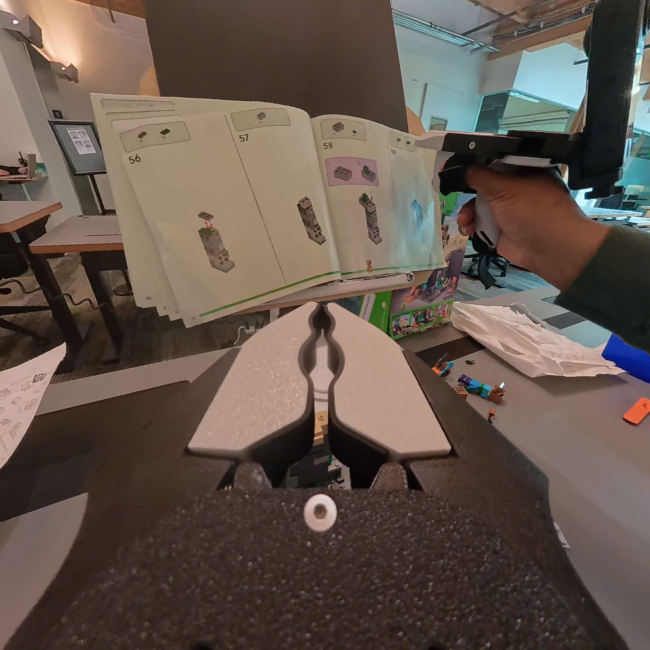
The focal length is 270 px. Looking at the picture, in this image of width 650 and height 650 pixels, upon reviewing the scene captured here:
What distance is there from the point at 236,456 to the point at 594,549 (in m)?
0.363

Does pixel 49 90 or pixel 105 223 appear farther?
pixel 49 90

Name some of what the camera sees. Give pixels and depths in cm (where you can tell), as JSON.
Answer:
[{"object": "dark board", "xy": [274, 60], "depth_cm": 27.5}, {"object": "instruction booklet", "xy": [246, 197], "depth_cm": 24.9}, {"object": "partly built lego tower", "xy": [319, 427]}, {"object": "green set box", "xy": [422, 306], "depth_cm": 54.7}]

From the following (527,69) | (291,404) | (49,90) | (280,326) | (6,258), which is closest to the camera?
(291,404)

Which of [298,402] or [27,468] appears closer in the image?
[298,402]

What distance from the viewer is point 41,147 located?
9.946 feet

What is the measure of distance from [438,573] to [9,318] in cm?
285.0

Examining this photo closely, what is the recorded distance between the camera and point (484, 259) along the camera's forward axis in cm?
311.7

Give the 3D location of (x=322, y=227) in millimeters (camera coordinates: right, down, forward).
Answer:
(-3, -96, 270)

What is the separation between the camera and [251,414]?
71 mm

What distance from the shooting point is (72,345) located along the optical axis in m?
1.580

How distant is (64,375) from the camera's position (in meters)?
1.411

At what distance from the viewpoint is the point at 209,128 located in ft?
0.798

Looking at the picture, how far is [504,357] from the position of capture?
491 millimetres

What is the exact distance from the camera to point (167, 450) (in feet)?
0.205

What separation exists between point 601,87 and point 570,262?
0.124 metres

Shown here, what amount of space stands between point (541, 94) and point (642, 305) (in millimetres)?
7128

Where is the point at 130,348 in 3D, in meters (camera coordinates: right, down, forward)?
(-1.171, 0.144, 1.642)
